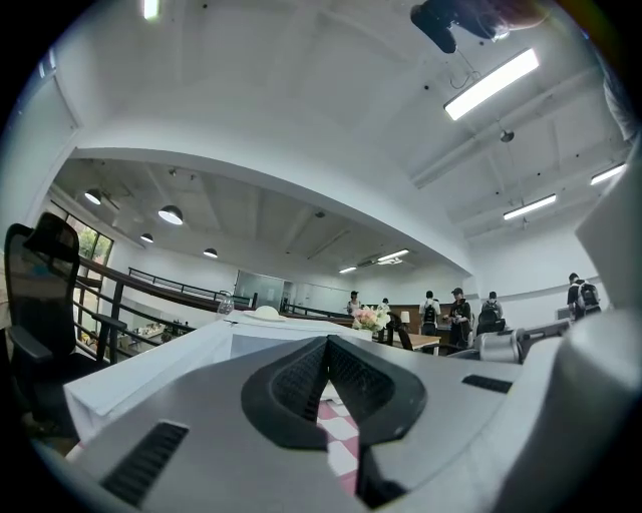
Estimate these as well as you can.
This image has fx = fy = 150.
Is the spot at (x=262, y=250) or the spot at (x=410, y=255) the nearer one?
Options: the spot at (x=262, y=250) | the spot at (x=410, y=255)
the spot at (x=410, y=255)

Where along the depth axis is the spot at (x=345, y=164), counting from the camera?
Options: 0.8 meters | 1.8 meters | 1.2 meters | 2.7 meters
1.8 meters

Please report the distance between the lens and the spot at (x=357, y=332).
Options: 0.2 meters | 0.5 meters
0.5 meters

Which of the spot at (x=414, y=151) and the spot at (x=314, y=157) is at the greater distance from the camera?
Options: the spot at (x=414, y=151) | the spot at (x=314, y=157)
the spot at (x=414, y=151)

Depth reading at the spot at (x=219, y=201)?
Options: 3.5 meters | 1.7 meters
3.5 meters

how far the spot at (x=345, y=164) from the spot at (x=410, y=255)
Options: 2.2 meters | 4.0 meters | 13.2 meters | 7.3 meters
4.0 meters

